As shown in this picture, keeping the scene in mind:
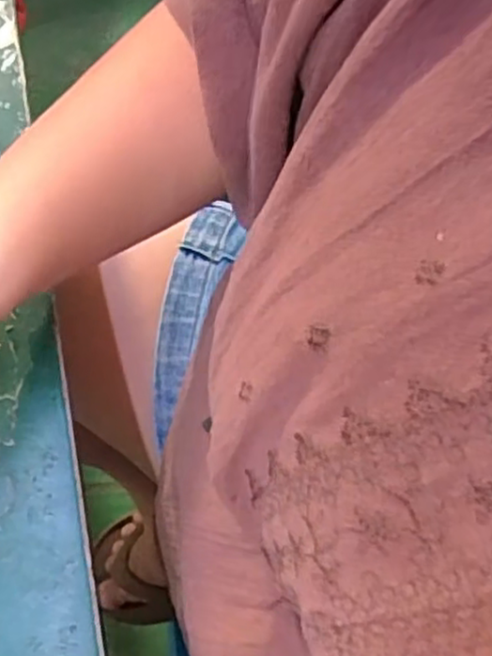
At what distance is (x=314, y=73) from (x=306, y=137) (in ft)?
0.109

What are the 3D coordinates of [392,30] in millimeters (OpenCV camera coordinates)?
(38, -80, 189)

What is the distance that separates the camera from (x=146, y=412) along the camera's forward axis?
18.54 inches

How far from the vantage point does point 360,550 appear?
0.637 ft

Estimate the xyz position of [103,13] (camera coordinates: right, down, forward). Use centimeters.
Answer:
(-29.0, -64.1, 134.1)

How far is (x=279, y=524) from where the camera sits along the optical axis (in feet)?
0.718

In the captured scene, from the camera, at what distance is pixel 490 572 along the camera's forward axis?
0.177m

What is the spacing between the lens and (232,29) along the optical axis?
0.275 m

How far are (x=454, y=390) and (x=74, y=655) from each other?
189mm

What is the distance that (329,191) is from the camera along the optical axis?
20.9 centimetres

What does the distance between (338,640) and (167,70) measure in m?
0.222

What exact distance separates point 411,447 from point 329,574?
0.044 metres

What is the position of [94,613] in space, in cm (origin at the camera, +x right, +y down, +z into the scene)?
(-6.2, 11.3, 28.4)

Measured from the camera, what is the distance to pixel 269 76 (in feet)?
0.793

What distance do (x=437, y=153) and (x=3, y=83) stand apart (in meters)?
0.275

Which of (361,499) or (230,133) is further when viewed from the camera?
(230,133)

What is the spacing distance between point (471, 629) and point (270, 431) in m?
0.069

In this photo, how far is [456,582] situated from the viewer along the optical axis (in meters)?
0.181

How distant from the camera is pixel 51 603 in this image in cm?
28.0
